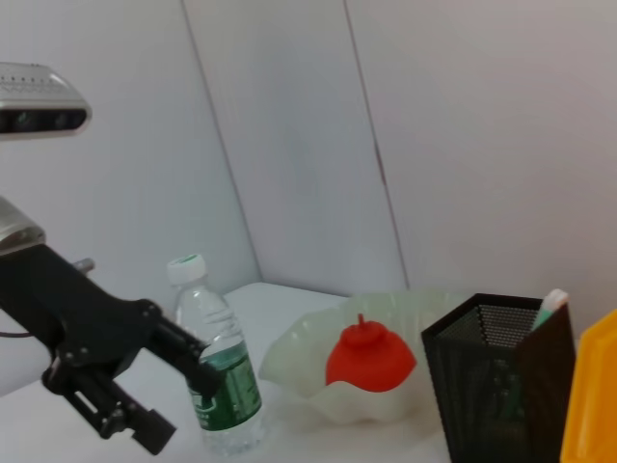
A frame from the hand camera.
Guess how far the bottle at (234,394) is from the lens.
Its depth is about 20.0 in.

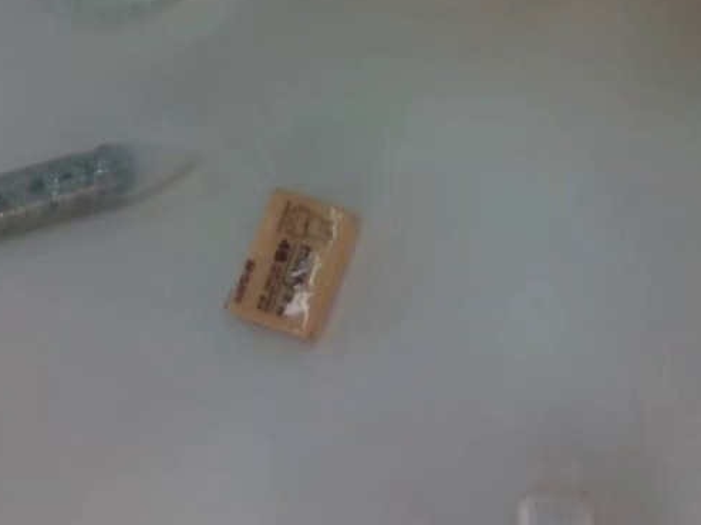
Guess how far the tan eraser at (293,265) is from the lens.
Its depth is about 7.9 in.

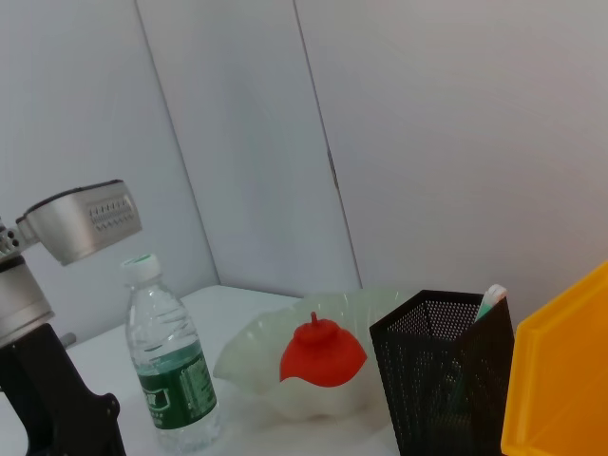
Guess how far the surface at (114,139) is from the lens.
Its depth is about 37.2 in.

